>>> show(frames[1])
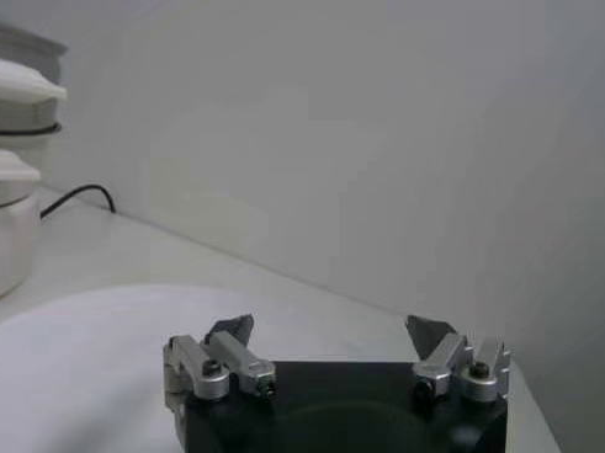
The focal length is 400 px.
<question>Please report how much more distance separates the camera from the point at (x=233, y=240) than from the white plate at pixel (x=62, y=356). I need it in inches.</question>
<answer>11.4</answer>
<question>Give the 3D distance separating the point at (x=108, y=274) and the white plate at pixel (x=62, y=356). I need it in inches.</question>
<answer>6.3</answer>
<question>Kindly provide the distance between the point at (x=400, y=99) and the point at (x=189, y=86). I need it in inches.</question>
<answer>10.8</answer>
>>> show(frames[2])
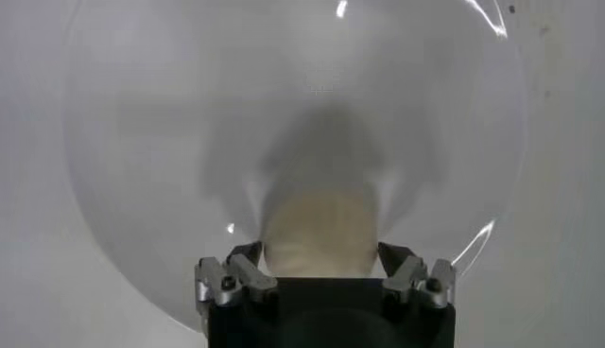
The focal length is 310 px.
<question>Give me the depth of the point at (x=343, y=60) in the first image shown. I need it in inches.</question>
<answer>18.7</answer>
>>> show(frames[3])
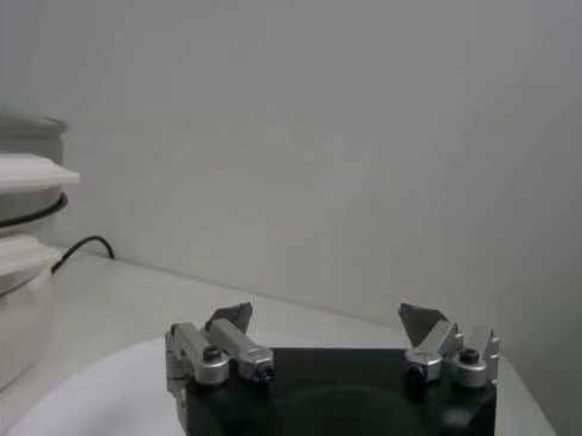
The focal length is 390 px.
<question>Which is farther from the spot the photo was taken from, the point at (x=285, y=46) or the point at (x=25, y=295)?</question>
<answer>point at (x=285, y=46)</answer>
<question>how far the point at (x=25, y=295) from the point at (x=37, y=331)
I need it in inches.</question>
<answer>1.6</answer>
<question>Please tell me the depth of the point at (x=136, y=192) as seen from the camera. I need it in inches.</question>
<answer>22.9</answer>
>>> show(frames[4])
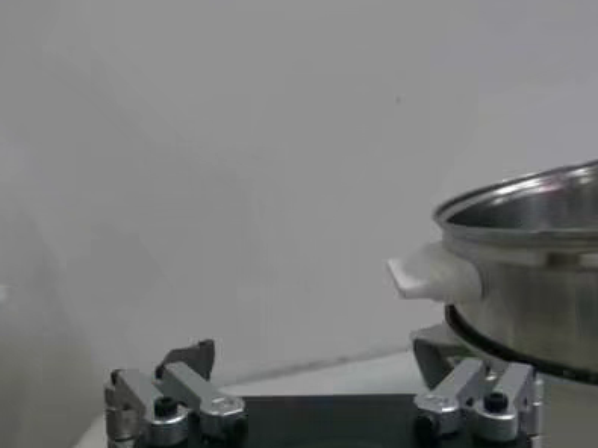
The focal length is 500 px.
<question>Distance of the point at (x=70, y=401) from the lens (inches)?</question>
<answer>27.0</answer>
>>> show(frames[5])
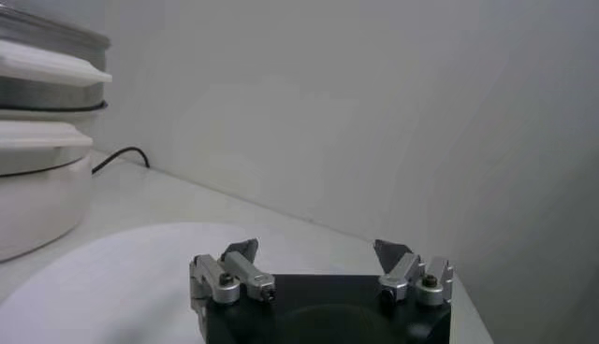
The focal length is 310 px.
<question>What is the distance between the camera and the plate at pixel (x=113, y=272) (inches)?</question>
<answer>10.6</answer>
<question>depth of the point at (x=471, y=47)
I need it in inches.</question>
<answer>16.9</answer>
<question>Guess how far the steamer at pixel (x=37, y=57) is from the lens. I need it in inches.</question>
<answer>8.7</answer>
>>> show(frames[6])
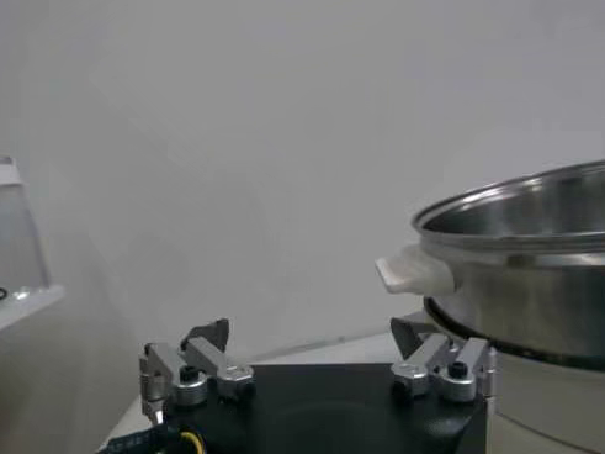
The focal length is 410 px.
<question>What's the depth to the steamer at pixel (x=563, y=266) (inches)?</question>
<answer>8.2</answer>
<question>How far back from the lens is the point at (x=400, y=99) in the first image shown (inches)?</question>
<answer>18.3</answer>
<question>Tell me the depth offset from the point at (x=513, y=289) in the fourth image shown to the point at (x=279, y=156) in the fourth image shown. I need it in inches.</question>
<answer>15.2</answer>
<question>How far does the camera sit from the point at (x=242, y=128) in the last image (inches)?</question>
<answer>24.9</answer>
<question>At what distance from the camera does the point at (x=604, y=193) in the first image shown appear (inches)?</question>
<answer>16.9</answer>
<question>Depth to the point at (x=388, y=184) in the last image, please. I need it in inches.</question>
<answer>25.3</answer>
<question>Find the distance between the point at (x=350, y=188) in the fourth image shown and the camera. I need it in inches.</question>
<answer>25.5</answer>
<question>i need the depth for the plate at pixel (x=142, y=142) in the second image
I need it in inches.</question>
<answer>8.5</answer>
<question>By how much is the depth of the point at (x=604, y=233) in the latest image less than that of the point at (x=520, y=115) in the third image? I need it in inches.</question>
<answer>9.8</answer>
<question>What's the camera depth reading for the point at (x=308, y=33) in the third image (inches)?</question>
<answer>19.3</answer>
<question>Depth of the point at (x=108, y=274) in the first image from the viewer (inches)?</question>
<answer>16.4</answer>
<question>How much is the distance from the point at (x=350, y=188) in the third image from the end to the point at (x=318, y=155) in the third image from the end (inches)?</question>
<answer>2.3</answer>
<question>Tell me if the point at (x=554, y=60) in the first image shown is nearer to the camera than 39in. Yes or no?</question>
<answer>yes</answer>
